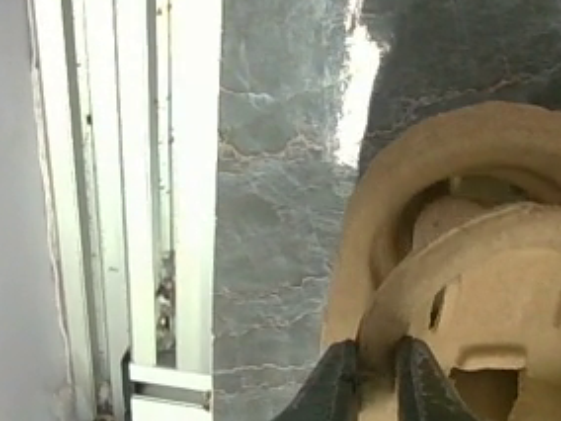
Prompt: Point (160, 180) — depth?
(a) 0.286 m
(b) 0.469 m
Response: (a) 0.286 m

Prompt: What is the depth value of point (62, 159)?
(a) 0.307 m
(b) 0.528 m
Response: (a) 0.307 m

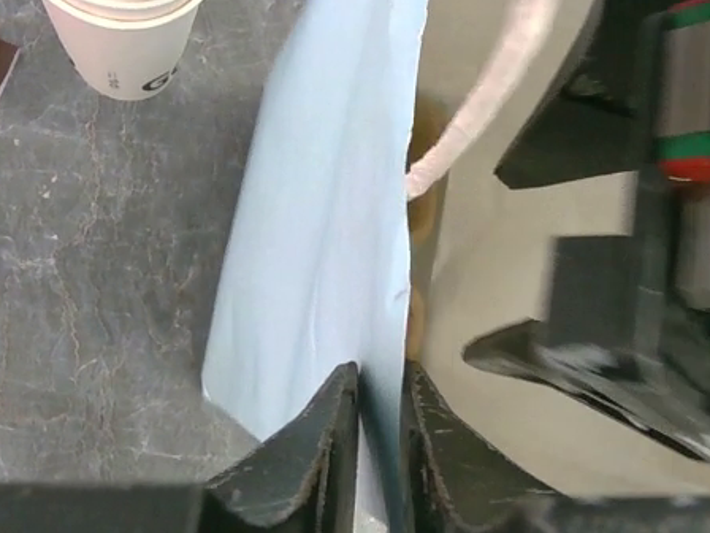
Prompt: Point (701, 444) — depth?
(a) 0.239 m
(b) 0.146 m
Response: (b) 0.146 m

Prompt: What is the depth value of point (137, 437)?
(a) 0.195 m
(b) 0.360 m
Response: (b) 0.360 m

